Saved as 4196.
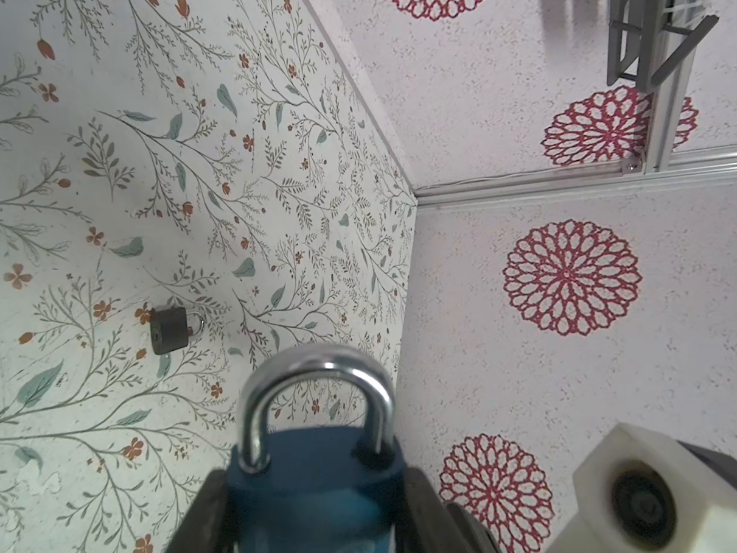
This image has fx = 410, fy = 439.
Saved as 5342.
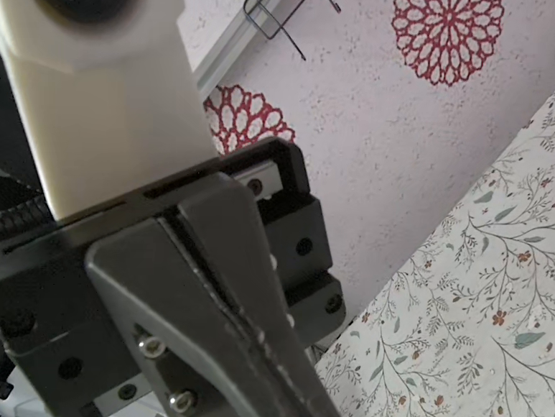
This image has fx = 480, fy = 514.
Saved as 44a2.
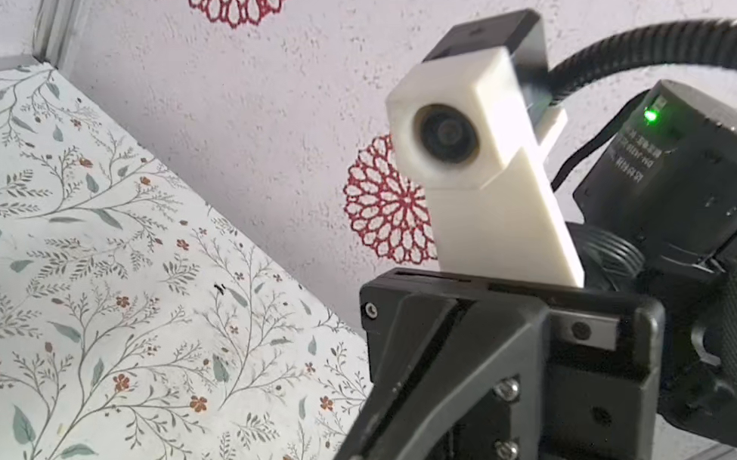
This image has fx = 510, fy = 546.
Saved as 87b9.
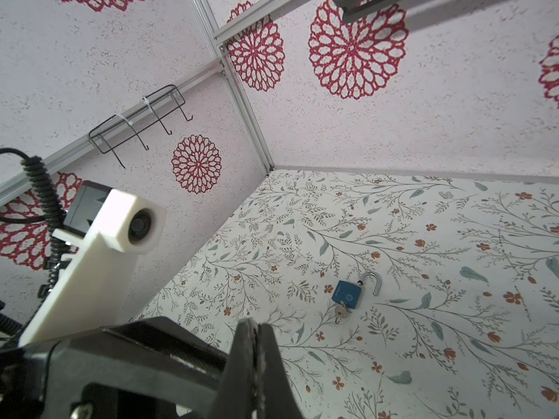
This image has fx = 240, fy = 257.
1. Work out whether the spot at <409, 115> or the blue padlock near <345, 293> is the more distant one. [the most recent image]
spot at <409, 115>
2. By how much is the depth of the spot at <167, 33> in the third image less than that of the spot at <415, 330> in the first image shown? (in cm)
18.5
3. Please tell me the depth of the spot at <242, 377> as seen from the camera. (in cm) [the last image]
6.6
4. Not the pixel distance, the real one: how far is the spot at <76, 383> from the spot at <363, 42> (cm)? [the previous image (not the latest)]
46.6
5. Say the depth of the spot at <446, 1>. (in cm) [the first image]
56.1
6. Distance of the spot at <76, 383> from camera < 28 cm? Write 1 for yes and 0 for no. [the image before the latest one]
0
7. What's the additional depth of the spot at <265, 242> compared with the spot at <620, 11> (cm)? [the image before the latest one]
18.6
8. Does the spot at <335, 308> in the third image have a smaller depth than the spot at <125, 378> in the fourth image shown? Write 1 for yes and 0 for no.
0
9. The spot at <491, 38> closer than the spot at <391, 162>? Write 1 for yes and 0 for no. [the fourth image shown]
1
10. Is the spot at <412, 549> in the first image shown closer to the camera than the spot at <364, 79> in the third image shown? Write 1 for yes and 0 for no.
1
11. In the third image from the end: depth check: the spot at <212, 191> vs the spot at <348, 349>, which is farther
spot at <348, 349>
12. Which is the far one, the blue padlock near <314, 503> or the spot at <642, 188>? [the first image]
spot at <642, 188>
